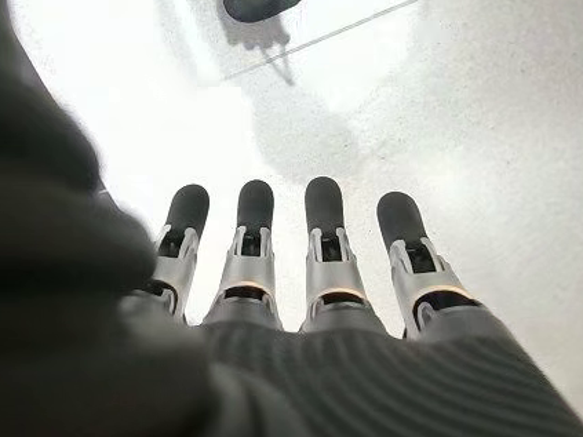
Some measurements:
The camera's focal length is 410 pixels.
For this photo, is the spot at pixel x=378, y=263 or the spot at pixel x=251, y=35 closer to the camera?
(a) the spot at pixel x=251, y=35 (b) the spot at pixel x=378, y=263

a

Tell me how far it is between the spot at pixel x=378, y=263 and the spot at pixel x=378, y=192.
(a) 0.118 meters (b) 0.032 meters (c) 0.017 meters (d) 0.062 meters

a

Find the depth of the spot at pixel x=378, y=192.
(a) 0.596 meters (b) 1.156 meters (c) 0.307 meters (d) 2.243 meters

a

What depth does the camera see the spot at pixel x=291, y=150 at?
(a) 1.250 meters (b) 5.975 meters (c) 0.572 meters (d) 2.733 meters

c

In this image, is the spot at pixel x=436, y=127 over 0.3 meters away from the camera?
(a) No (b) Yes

b

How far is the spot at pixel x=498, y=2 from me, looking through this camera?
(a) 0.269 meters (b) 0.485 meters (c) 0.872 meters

b

